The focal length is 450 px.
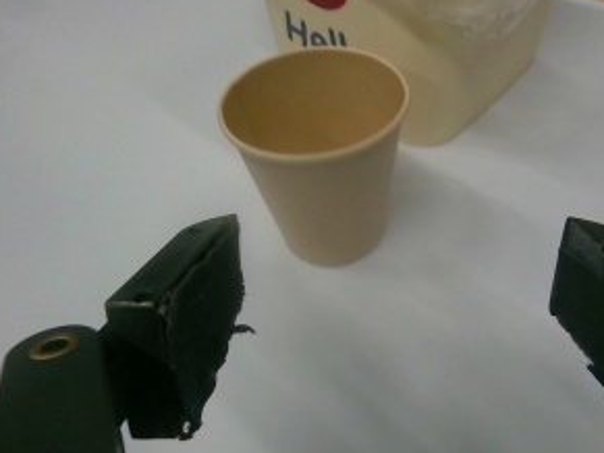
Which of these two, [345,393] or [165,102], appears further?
[165,102]

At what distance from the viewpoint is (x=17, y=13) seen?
456mm

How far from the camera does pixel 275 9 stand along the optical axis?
0.271 metres

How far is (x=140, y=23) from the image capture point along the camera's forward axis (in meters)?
0.411

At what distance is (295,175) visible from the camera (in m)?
0.163

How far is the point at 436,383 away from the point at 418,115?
0.143m

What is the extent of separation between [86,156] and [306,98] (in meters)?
0.168

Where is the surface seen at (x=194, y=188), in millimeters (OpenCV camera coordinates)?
(-62, -23, 273)

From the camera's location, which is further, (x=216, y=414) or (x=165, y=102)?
(x=165, y=102)

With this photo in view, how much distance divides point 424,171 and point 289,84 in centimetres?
9.5

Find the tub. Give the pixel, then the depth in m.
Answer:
(463,59), 0.215 m

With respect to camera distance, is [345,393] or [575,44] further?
[575,44]

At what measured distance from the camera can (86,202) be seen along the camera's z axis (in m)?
0.279

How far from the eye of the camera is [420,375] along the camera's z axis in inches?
7.22

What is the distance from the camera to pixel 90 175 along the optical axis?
0.293 metres

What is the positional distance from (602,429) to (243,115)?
0.622 ft

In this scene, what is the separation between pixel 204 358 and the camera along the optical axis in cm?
8.0

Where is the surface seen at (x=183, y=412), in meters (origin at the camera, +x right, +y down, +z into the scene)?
(-0.018, 0.029, 0.072)
